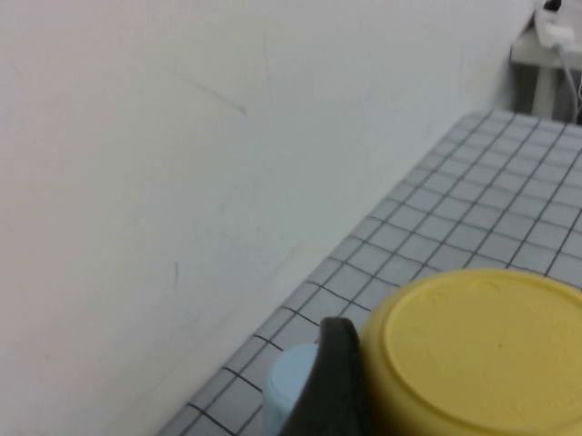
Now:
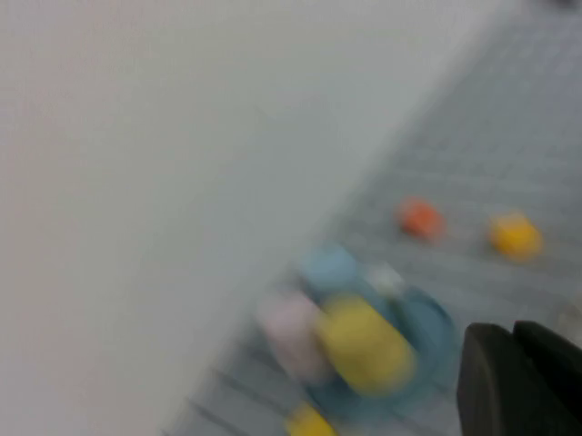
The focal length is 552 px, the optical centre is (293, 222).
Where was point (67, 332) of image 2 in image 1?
out of view
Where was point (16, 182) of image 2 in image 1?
out of view
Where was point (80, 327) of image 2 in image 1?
out of view
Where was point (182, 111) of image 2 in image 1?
[150, 58]
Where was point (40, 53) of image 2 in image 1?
out of view
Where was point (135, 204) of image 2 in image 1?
[20, 172]
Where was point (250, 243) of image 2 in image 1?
[170, 294]
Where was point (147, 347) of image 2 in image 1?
out of view
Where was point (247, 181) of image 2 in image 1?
[199, 202]
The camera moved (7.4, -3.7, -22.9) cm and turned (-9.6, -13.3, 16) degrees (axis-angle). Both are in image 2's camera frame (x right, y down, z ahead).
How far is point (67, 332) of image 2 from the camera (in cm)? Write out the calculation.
In image 1: out of view, so can't triangulate
Depth ~ 62.4 cm
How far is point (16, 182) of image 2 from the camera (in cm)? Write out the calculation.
In image 1: out of view, so can't triangulate
Depth ~ 53.9 cm
